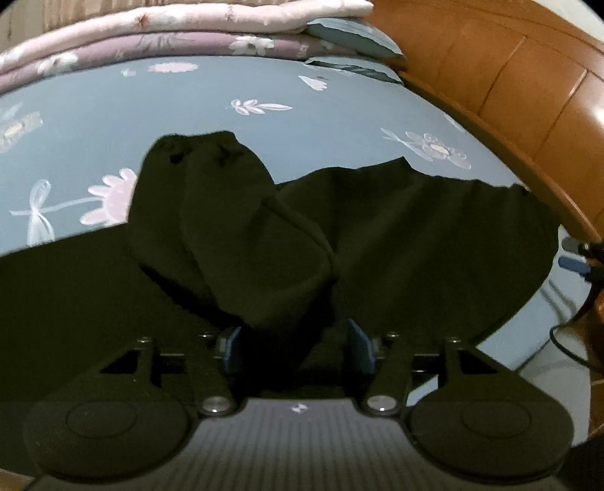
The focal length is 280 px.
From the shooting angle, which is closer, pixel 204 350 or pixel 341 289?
pixel 204 350

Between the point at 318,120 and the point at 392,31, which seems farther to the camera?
the point at 392,31

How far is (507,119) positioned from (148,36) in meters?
1.18

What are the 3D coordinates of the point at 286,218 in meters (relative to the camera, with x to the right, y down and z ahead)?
(-0.009, -0.026, 0.200)

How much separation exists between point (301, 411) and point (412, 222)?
0.955 feet

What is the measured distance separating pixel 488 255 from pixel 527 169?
1.642ft

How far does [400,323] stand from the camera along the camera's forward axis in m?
0.22

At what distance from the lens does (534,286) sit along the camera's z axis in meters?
0.29

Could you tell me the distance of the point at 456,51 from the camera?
0.70 metres

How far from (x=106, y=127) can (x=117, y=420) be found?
0.46m

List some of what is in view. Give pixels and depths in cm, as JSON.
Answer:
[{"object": "black garment", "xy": [415, 234], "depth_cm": 29.5}, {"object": "wooden headboard", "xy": [509, 76], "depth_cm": 54.2}, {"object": "blue flowered bed sheet", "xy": [188, 98], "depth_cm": 43.8}]

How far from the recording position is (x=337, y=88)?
654 millimetres

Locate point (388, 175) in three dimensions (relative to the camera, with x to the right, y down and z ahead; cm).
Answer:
(11.8, -10.6, 35.1)

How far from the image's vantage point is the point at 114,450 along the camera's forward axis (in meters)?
0.04

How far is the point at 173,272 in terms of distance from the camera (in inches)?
6.93

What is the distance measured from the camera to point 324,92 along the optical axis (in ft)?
1.96

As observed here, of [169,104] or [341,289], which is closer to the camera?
[341,289]

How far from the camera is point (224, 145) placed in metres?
0.30
